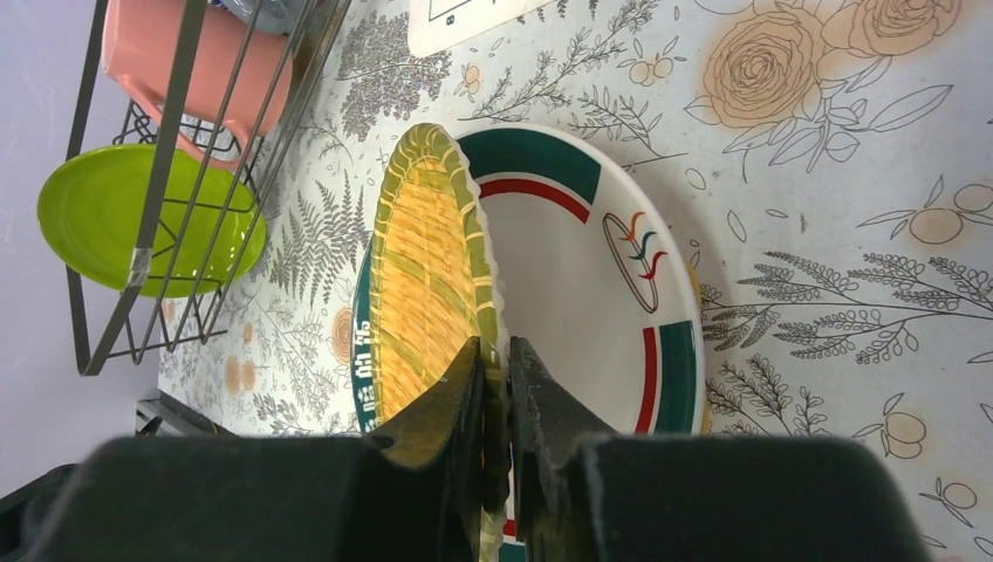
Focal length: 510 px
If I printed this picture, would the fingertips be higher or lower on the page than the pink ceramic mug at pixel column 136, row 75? lower
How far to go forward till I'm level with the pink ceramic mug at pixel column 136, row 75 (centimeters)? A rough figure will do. 23 cm
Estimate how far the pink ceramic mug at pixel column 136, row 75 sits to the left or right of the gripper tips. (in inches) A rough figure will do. left 9 in
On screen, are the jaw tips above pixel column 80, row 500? yes
